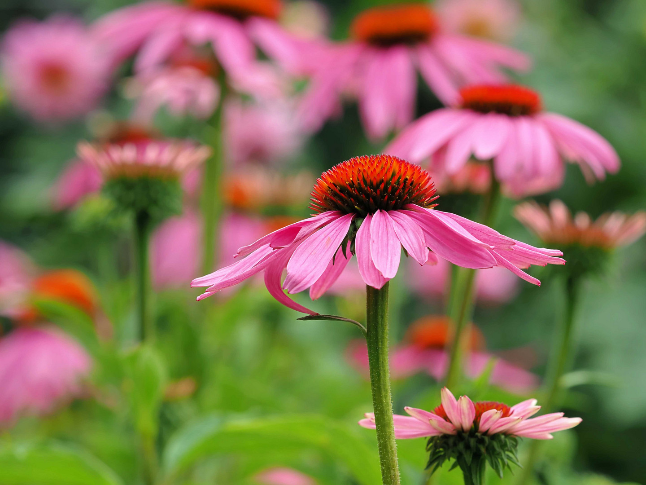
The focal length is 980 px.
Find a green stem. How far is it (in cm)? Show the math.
Pixel: (213, 186)
Edge pixels: (205, 273), (223, 73)
Span in pixels = sqrt((223 - 205)^2 + (273 - 73)^2) = 201 px
Physical span: about 10.0 cm
Depth = focal length * physical span / span in pixels = 980 * 10.0 / 201 = 48.8 cm
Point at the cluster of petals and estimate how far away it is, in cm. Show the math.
Pixel: (506, 142)
Edge pixels: (401, 132), (618, 157)
Span in pixels = sqrt((618 - 401)^2 + (157 - 132)^2) = 218 px
Physical span: about 8.1 cm
Depth = focal length * physical span / span in pixels = 980 * 8.1 / 218 = 36.4 cm
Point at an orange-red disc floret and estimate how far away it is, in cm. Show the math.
Pixel: (373, 186)
Edge pixels: (312, 191), (432, 182)
Span in pixels = sqrt((432 - 312)^2 + (191 - 182)^2) = 120 px
Physical span: about 3.3 cm
Depth = focal length * physical span / span in pixels = 980 * 3.3 / 120 = 26.9 cm
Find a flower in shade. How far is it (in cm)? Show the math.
Pixel: (369, 235)
Edge pixels: (191, 284), (558, 251)
Span in pixels = sqrt((558 - 191)^2 + (284 - 251)^2) = 368 px
Physical span: about 9.7 cm
Depth = focal length * physical span / span in pixels = 980 * 9.7 / 368 = 25.8 cm
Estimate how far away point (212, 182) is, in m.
0.492
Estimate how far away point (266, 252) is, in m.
0.260
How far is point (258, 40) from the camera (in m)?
0.496
